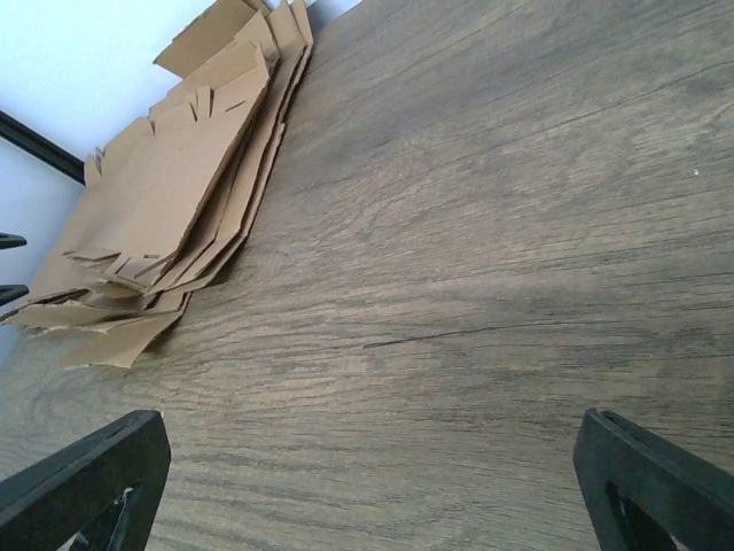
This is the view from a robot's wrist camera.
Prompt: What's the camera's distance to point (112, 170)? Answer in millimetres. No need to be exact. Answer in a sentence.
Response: Relative to the camera, point (112, 170) sits at a depth of 768 millimetres.

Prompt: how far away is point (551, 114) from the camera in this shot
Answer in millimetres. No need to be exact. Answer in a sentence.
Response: The z-distance from the camera to point (551, 114) is 238 millimetres.

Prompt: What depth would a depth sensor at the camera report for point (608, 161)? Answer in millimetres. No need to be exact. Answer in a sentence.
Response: Point (608, 161) sits 204 millimetres from the camera.

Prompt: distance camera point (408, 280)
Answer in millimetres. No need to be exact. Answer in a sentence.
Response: In this image, the depth of point (408, 280) is roughly 245 millimetres.

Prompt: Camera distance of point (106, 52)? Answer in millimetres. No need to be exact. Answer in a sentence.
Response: Point (106, 52) has a depth from the camera of 621 millimetres.

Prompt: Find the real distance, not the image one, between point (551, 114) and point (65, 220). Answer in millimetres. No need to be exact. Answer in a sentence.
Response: Point (551, 114) and point (65, 220) sit about 886 millimetres from each other.

